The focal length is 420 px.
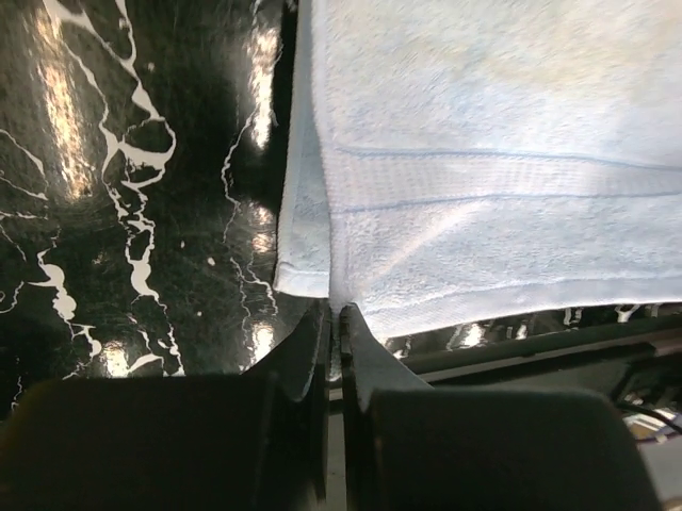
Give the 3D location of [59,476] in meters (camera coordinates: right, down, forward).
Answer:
(-0.020, 0.016, 0.029)

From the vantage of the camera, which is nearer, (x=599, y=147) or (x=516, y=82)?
(x=516, y=82)

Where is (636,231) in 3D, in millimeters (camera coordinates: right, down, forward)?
(184, -17, 257)

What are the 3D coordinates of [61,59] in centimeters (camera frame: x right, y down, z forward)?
(-9.4, -6.7, 13.8)

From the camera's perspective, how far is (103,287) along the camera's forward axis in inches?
7.17

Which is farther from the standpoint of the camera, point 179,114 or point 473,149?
point 473,149

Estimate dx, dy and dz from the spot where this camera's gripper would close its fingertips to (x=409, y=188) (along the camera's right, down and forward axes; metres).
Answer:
(0.033, -0.052, 0.046)

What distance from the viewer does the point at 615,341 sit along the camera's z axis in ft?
1.15

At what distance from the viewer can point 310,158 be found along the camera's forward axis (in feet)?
0.60

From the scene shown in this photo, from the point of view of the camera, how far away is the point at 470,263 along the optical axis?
22.7 cm

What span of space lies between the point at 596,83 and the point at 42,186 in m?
0.25

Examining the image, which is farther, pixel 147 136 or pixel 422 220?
pixel 422 220

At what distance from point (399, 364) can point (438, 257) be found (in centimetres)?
13.6

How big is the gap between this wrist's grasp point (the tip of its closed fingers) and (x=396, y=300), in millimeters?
72

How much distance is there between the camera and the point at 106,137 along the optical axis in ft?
0.50

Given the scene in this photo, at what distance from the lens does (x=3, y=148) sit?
0.14m

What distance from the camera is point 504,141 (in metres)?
0.20

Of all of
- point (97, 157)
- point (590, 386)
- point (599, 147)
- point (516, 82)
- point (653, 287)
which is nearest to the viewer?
point (97, 157)

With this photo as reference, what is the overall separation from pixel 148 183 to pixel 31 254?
0.181 ft

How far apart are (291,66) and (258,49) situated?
0.01 metres

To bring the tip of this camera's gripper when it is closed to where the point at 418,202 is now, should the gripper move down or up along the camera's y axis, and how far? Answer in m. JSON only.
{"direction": "up", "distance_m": 0.046}

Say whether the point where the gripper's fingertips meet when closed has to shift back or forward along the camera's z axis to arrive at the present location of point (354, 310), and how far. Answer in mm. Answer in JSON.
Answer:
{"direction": "back", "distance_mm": 21}

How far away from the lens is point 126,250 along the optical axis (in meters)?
0.18

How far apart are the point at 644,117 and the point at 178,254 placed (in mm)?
248

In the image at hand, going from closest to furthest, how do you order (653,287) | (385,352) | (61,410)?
(61,410) → (385,352) → (653,287)

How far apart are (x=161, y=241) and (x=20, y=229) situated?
0.05 m

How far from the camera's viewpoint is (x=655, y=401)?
1.348 feet
